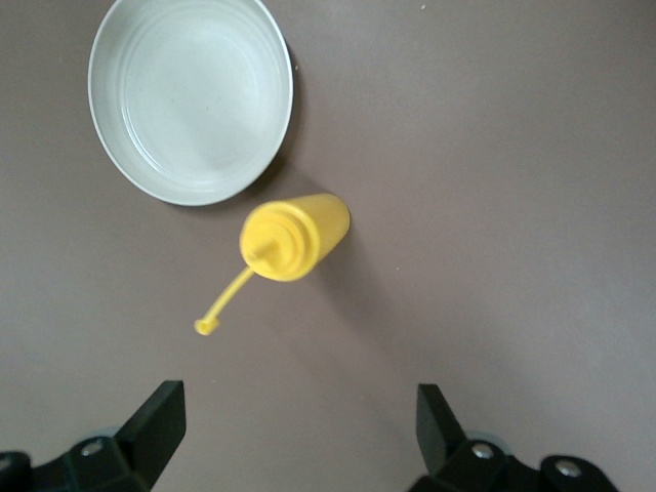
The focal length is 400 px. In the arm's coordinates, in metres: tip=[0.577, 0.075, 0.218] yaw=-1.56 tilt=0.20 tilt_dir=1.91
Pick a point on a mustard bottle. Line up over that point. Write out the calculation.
Mustard bottle: at (291, 238)
Spot straight below the gripper: (359, 269)
Error right in the image ~ -0.023 m
Error up in the image ~ 0.053 m
Image right, in the arm's axes = (cos(yaw), sin(yaw)) = (cos(-1.56), sin(-1.56)) = (0.011, -1.000)
Image up, in the arm's axes = (-sin(yaw), cos(yaw)) = (1.000, 0.011)
Move = error right * image right + error up * image up = -0.023 * (0.011, -1.000) + 0.053 * (1.000, 0.011) = (0.053, 0.024) m
Target = tip + move = (0.577, 0.075) + (0.053, 0.024) = (0.630, 0.099) m
Length of the move = sqrt(0.053**2 + 0.024**2) = 0.058 m
Lined up to begin with (within 0.02 m)? 0.058 >= 0.02, so no
